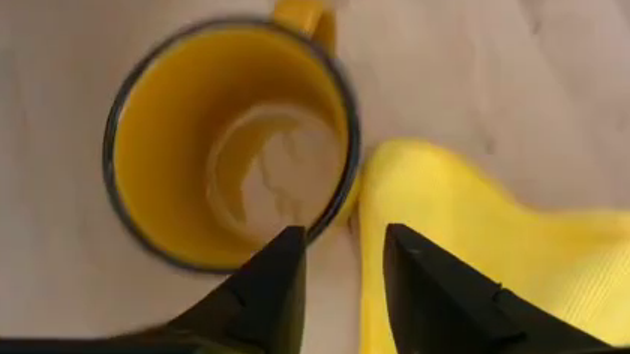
- front-most of the point at (546, 72), the yellow cloth @ (539, 282): yellow cloth @ (539, 282)
- distance camera to the point at (606, 155) (centimetres): 26.3
- camera-to-point at (549, 186) distance (centimetres): 26.6
- the point at (471, 18) z distance from camera (centimetres): 28.9
- farther from camera (the point at (330, 345) vs the point at (570, 246)): point at (330, 345)
